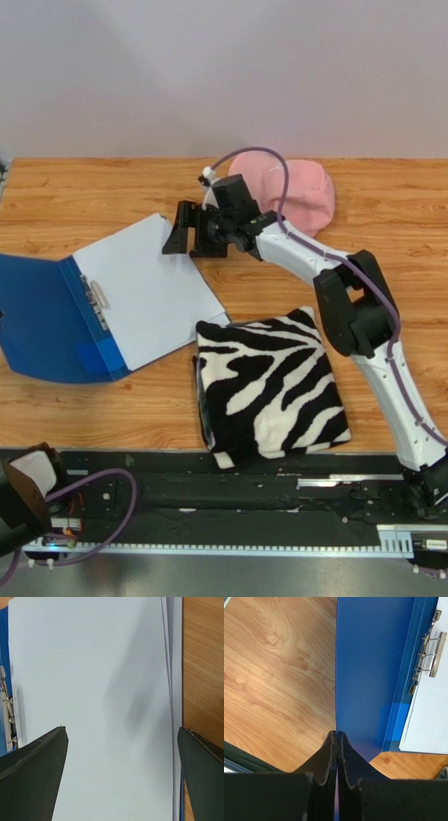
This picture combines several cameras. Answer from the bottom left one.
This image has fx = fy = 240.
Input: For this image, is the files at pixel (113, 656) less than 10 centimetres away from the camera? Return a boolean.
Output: False
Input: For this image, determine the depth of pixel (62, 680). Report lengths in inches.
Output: 9.1 inches.
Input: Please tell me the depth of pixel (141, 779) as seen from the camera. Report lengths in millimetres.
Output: 178 millimetres.
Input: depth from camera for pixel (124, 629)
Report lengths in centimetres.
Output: 17.1 centimetres.
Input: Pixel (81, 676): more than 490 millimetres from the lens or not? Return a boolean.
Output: False
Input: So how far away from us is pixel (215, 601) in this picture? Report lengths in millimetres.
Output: 126 millimetres.
